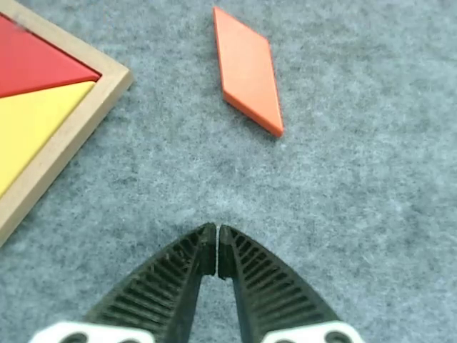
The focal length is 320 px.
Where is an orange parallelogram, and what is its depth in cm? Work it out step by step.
Pixel: (248, 68)
Edge pixels: (220, 76), (273, 67)
Apparent span = √((273 - 220)² + (76 - 67)²) = 54 px
Real span ≈ 2.6 cm
Distance from the camera = focal length × real span / apparent span = 320 × 2.6 / 54 = 15.4 cm
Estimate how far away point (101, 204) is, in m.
0.15
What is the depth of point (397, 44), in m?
0.17
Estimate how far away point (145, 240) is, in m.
0.14
